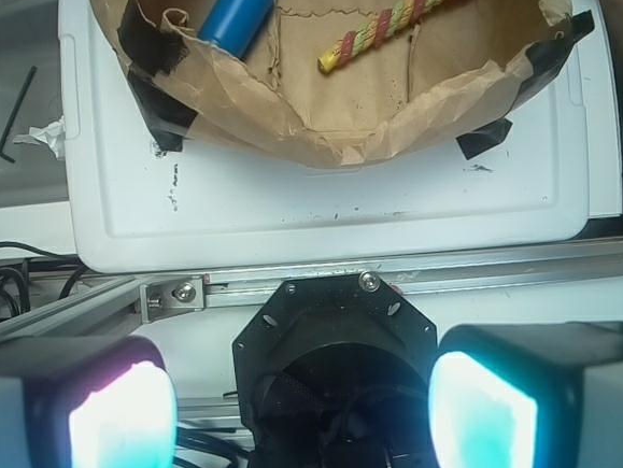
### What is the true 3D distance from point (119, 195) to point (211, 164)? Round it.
7cm

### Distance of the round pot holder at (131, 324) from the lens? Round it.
I don't see any round pot holder in this image.

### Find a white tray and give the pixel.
(317, 212)

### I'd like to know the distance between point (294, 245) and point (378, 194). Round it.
7cm

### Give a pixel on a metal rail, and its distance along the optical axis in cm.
(414, 278), 27cm

